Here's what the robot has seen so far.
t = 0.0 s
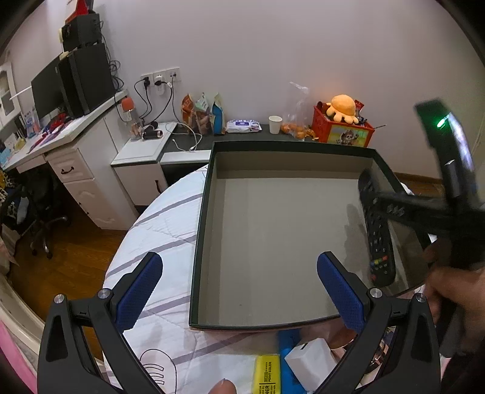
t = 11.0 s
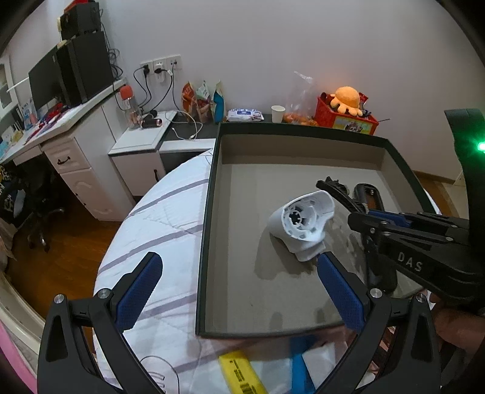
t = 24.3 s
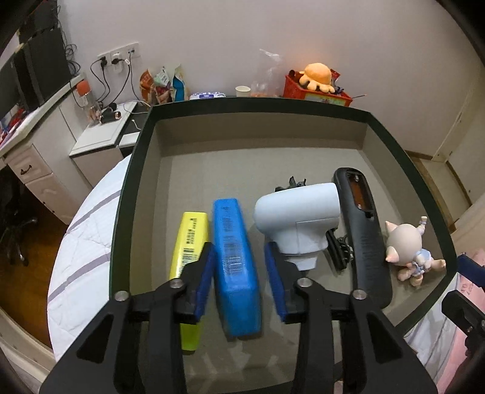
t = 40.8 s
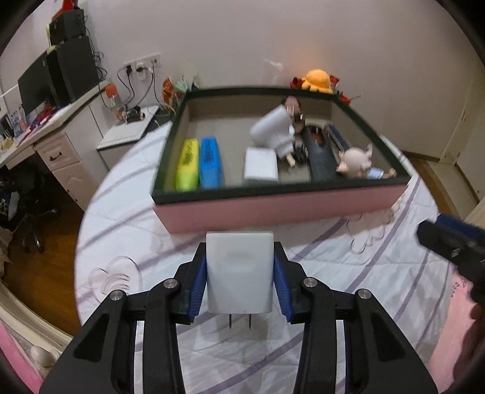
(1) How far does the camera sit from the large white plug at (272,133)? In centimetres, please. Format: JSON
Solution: {"result_cm": 20.8}
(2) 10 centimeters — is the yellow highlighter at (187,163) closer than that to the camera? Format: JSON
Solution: {"result": false}
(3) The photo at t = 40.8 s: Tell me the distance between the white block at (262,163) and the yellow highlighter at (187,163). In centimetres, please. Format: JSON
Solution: {"result_cm": 8.6}
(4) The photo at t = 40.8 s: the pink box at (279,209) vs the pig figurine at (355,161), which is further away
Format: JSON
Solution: {"result": "pig figurine"}
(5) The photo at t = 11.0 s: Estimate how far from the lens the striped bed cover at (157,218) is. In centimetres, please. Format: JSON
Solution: {"result_cm": 20.6}
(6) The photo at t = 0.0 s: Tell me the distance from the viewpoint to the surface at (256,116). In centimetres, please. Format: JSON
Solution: {"result_cm": 103.3}
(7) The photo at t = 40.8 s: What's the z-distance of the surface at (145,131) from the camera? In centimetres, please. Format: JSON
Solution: {"result_cm": 85.6}
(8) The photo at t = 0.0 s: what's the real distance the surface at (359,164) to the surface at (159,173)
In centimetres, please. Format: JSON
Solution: {"result_cm": 86.8}
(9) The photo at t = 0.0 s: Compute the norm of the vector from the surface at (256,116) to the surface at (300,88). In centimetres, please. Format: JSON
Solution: {"result_cm": 33.7}
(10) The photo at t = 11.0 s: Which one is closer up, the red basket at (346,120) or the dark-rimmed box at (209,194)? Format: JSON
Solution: {"result": "dark-rimmed box"}
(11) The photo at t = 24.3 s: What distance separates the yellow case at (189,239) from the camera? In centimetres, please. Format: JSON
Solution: {"result_cm": 12.9}
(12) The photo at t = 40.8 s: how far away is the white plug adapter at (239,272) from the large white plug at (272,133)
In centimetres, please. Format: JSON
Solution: {"result_cm": 16.5}
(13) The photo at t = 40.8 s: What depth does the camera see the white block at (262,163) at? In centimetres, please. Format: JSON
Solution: {"result_cm": 20.2}
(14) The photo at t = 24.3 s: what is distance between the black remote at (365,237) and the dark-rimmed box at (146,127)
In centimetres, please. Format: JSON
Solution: {"result_cm": 21.7}
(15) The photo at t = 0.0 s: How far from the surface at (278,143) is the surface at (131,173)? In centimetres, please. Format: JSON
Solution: {"result_cm": 88.0}
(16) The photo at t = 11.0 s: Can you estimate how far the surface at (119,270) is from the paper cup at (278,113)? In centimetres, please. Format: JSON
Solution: {"result_cm": 97.7}
